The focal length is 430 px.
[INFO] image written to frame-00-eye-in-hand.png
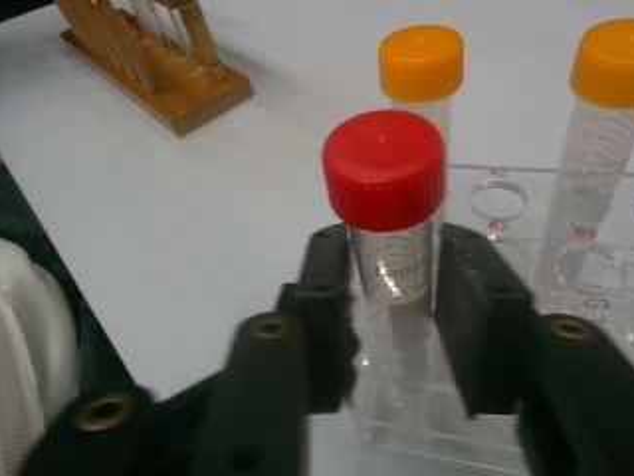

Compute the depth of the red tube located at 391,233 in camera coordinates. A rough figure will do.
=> About 71 millimetres.
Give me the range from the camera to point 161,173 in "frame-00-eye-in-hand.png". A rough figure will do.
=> About 292 millimetres.
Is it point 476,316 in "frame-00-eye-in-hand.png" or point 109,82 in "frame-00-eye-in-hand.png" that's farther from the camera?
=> Point 109,82 in "frame-00-eye-in-hand.png".
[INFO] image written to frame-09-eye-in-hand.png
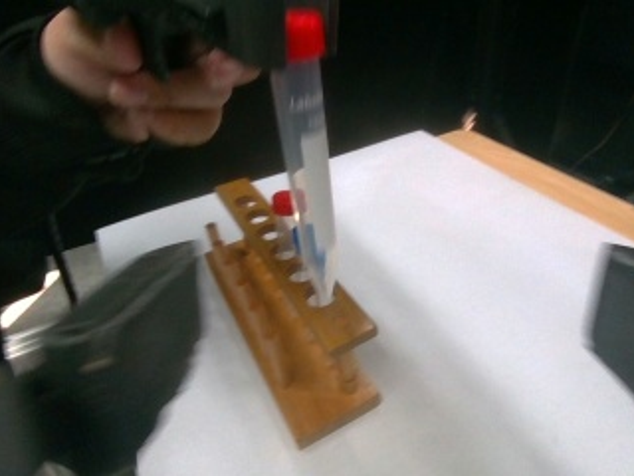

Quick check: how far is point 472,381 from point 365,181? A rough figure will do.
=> About 330 millimetres.
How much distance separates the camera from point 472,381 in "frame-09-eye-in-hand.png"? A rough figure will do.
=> About 324 millimetres.
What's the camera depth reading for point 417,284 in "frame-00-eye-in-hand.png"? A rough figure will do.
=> About 83 millimetres.
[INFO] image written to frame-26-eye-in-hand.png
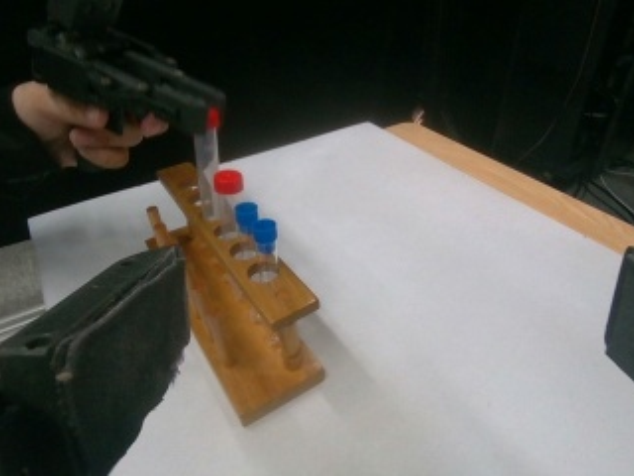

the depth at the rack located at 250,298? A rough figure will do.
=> About 289 millimetres.
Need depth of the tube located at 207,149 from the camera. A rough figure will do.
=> About 328 millimetres.
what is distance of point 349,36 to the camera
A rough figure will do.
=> About 1433 millimetres.
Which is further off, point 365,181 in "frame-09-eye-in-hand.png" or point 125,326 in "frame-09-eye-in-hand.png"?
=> Point 365,181 in "frame-09-eye-in-hand.png".
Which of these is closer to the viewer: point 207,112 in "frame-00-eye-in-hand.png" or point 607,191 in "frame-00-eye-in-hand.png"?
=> Point 607,191 in "frame-00-eye-in-hand.png".
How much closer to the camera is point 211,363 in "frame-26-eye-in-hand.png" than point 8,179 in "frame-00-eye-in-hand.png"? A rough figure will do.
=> 80 millimetres.
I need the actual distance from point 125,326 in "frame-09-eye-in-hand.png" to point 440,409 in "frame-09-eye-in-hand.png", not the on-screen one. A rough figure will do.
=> About 295 millimetres.
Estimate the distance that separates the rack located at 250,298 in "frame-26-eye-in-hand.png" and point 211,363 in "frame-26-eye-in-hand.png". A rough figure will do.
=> About 82 millimetres.
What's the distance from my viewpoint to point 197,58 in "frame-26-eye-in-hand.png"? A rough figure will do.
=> About 1204 millimetres.
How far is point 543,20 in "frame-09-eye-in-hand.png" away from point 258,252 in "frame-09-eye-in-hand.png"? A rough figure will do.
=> About 1477 millimetres.
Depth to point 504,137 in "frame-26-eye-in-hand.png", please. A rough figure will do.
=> About 1583 millimetres.
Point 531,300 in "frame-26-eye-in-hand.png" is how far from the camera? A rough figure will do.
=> About 380 millimetres.
